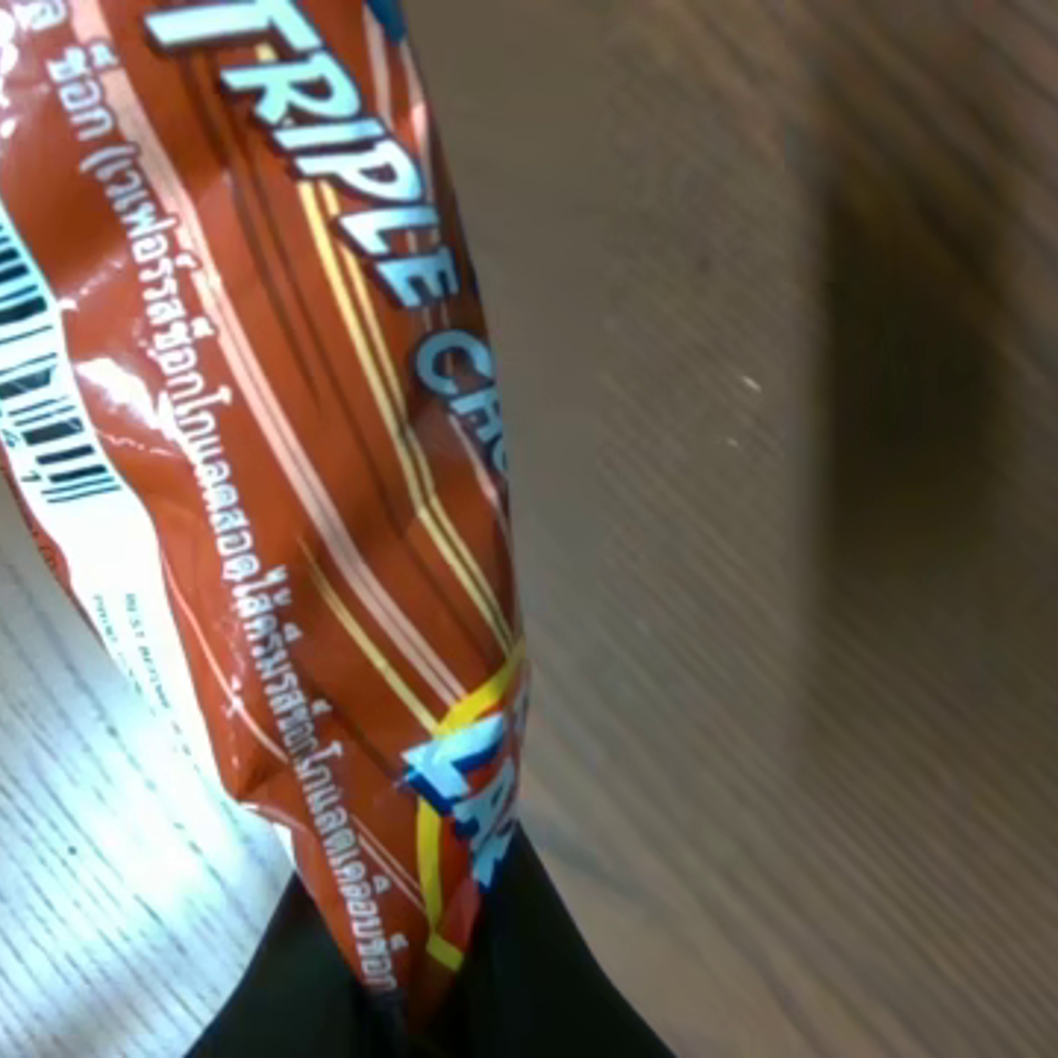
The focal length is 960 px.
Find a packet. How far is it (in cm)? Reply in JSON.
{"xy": [157, 163], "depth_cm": 4.7}
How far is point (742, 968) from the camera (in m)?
0.265
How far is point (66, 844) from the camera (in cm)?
30.2
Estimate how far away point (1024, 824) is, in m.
0.256
